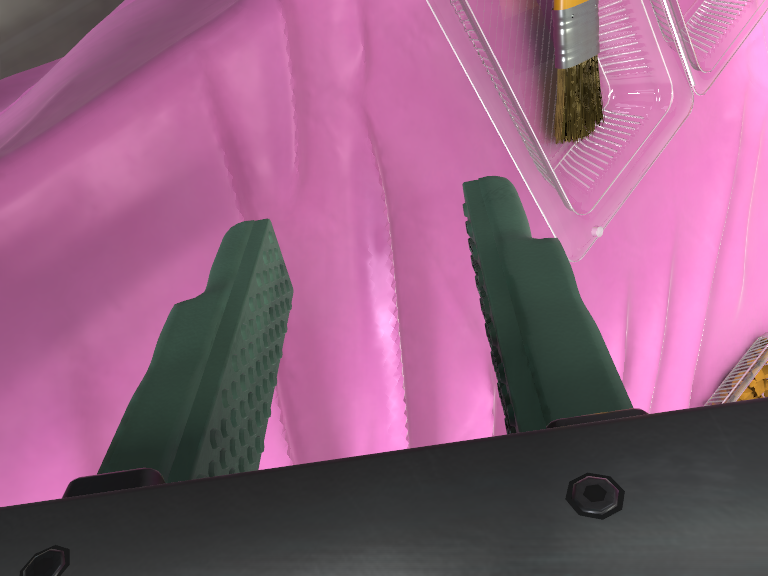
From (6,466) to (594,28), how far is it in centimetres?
30.9

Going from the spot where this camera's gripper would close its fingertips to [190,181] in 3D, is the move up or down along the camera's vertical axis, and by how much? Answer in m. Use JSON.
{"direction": "up", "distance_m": 0.027}

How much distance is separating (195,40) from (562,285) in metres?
0.19

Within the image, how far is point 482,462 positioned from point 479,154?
0.28m

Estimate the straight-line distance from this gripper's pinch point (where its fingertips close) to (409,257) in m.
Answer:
0.16

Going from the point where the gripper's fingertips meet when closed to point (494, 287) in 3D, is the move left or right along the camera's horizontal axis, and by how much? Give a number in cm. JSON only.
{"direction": "right", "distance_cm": 2.0}

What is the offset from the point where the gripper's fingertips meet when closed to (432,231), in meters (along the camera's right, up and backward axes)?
(0.025, 0.015, -0.167)

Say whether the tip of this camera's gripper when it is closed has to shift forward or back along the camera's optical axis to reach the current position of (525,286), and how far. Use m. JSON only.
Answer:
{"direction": "back", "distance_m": 0.046}

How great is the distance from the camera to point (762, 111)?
0.47 metres

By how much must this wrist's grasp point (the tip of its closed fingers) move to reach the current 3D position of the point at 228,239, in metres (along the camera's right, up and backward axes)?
(-0.030, -0.001, 0.009)

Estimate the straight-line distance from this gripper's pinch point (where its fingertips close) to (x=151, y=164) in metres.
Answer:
0.12

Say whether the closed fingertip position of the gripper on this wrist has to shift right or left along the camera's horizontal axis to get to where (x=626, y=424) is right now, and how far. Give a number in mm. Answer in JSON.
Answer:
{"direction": "right", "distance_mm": 25}

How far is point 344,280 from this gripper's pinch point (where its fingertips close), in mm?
142

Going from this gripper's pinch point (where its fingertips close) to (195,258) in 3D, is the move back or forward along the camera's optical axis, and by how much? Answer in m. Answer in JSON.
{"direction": "forward", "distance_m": 0.095}

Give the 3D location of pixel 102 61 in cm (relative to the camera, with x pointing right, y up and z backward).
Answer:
(-12.6, 10.1, -30.6)

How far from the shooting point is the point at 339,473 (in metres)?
0.07

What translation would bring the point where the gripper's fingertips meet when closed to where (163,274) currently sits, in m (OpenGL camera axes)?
(-0.076, -0.006, -0.092)

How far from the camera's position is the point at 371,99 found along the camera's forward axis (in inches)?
11.33

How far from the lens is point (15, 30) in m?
0.85

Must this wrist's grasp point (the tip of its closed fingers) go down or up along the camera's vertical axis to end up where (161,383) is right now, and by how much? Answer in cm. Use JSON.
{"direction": "down", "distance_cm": 2.6}
